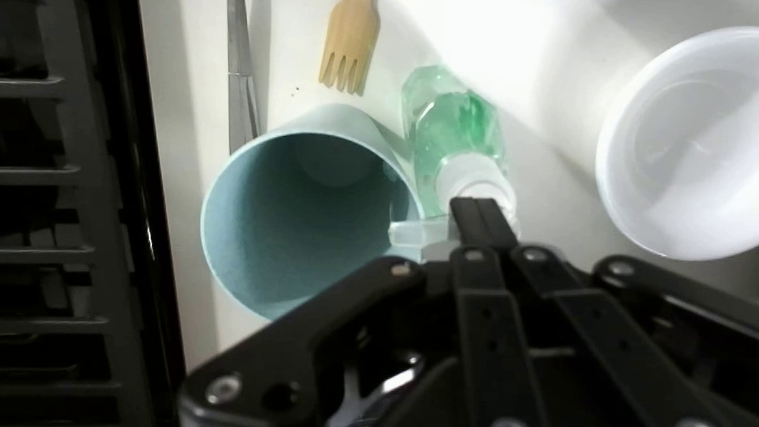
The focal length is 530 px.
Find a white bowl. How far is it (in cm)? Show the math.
Pixel: (714, 147)
Edges: (715, 30), (715, 258)
Apparent size = 258 - 30 = 228 px
True size ≈ 13.6 cm
Depth = focal length · true size / apparent size = 530 · 13.6 / 228 = 31.6 cm
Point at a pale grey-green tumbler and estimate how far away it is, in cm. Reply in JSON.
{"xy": [302, 218], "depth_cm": 29.3}
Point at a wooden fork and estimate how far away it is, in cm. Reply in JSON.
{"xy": [353, 25], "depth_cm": 30.6}
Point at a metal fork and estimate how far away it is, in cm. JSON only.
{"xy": [238, 25], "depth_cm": 30.0}
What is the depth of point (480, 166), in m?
0.197
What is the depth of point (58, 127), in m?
0.338
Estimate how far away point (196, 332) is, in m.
0.380
